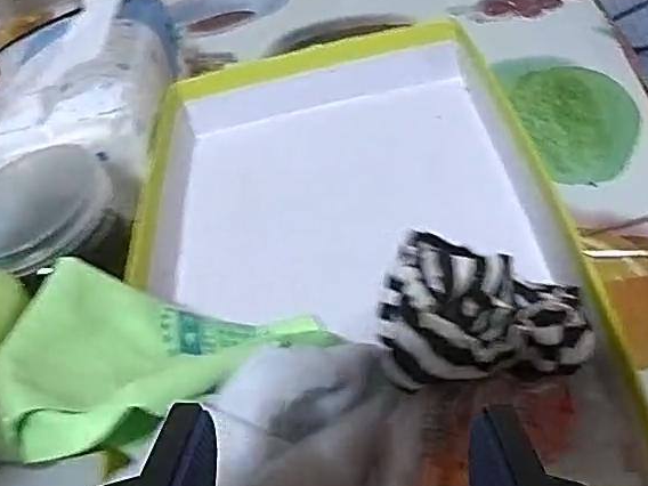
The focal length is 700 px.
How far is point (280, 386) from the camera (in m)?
0.174
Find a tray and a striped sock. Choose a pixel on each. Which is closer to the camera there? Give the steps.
Tray: pixel (318, 155), depth ≈ 33.0 cm
Striped sock: pixel (478, 321), depth ≈ 18.2 cm
Depths: 18.2 < 33.0
Answer: striped sock
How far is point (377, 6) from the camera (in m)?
0.440
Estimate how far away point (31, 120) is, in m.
0.290
